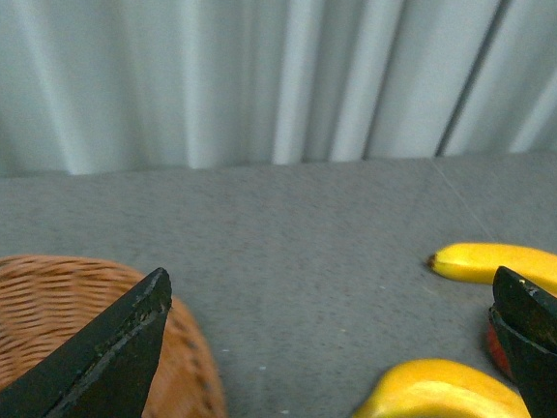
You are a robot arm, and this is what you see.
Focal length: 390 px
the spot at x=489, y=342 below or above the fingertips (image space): below
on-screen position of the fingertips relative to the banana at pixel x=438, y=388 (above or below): above
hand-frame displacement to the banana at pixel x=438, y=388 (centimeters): right: 10, down: 19 and forward: 9
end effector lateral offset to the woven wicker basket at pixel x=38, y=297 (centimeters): left: 19
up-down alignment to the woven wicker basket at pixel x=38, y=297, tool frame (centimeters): down: 13
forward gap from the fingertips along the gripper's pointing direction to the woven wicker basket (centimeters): 12
